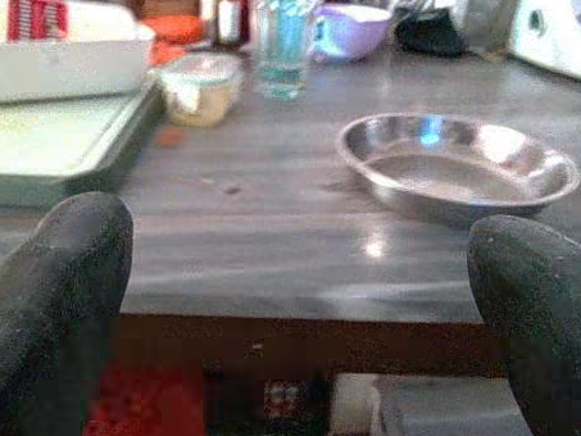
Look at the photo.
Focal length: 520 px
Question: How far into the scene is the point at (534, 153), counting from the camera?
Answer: 14.6 inches

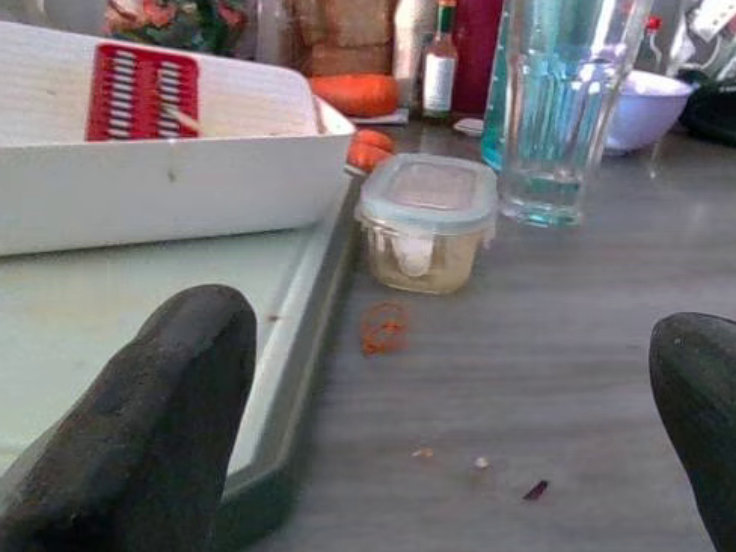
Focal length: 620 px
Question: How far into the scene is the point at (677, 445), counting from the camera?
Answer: 3.4 inches

